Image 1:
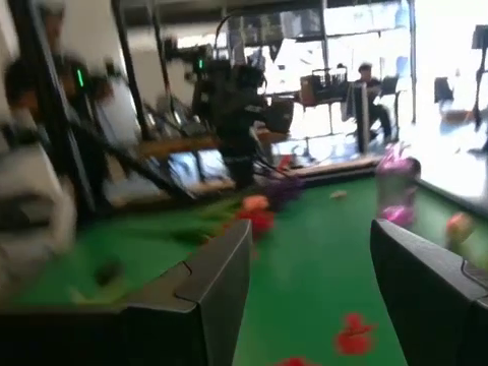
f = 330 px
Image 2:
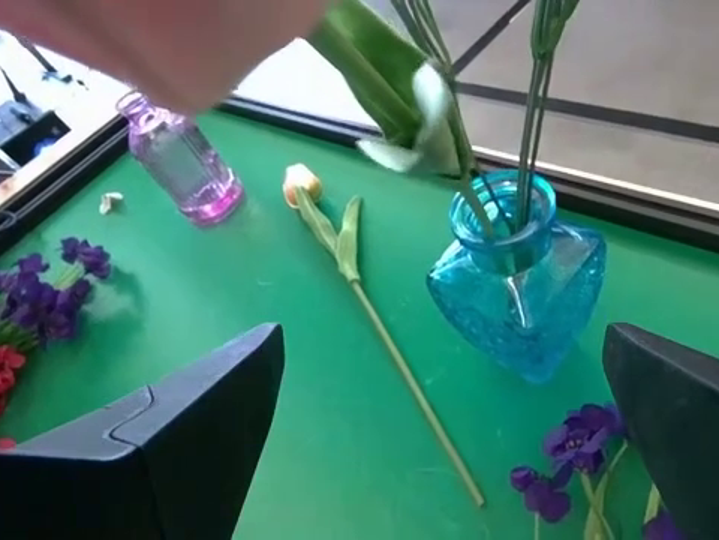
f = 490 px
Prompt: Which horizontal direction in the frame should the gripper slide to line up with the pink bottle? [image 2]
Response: left

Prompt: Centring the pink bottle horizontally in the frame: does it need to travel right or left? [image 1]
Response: left

